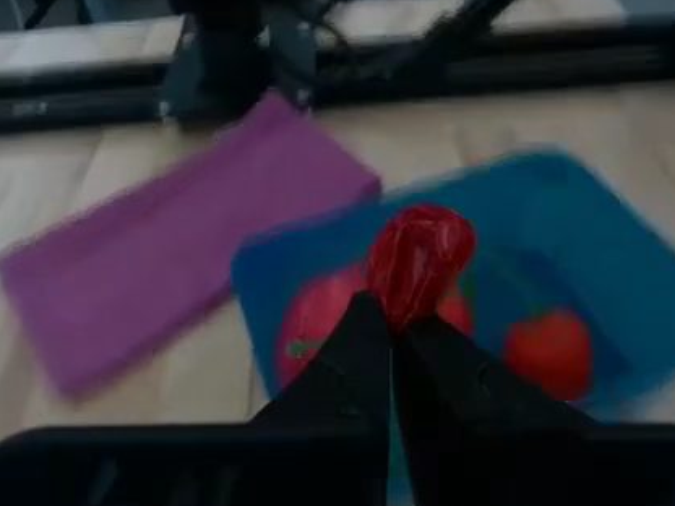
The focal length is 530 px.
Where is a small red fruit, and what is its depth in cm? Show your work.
Position in the image: (549, 352)
Endpoints: (503, 354), (591, 354)
Size in the image = 591 − 503 = 88 px
True size ≈ 3.7 cm
Depth = focal length × true size / size in the image = 530 × 3.7 / 88 = 22.3 cm
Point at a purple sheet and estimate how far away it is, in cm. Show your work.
Position in the image: (119, 276)
Endpoints: (26, 333), (339, 147)
Size in the image = √((339 − 26)² + (333 − 147)²) = 364 px
True size ≈ 22.4 cm
Depth = focal length × true size / size in the image = 530 × 22.4 / 364 = 32.6 cm
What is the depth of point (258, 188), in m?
0.355
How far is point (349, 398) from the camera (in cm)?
6.4
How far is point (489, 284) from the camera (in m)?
0.292
